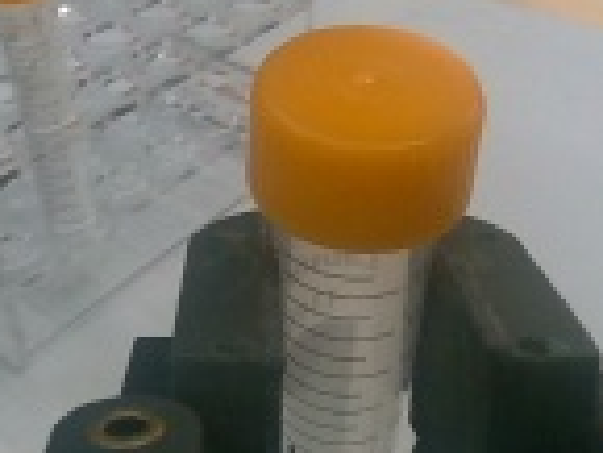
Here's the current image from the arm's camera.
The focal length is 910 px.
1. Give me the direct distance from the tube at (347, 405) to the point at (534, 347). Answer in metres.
Around 0.024 m, point to point.
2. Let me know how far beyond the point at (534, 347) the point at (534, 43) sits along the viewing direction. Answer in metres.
I'd say 0.380 m.
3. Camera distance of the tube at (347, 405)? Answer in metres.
About 0.093 m.
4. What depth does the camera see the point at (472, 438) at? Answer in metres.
It's about 0.079 m away.
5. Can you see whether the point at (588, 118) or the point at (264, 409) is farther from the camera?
The farther one is the point at (588, 118).
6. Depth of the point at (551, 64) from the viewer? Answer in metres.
Maybe 0.440 m.
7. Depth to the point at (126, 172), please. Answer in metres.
It's roughly 0.324 m from the lens.
